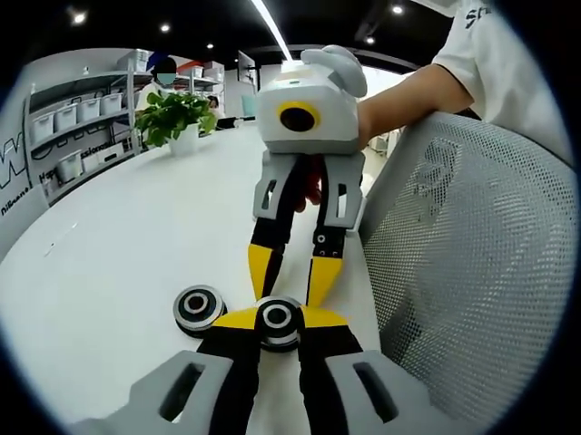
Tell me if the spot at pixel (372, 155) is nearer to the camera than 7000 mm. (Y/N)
Y
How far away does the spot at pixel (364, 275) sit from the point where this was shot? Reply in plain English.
175 mm from the camera.
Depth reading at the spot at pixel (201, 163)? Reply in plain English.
It's about 537 mm away.
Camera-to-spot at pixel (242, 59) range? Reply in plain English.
1456 mm.
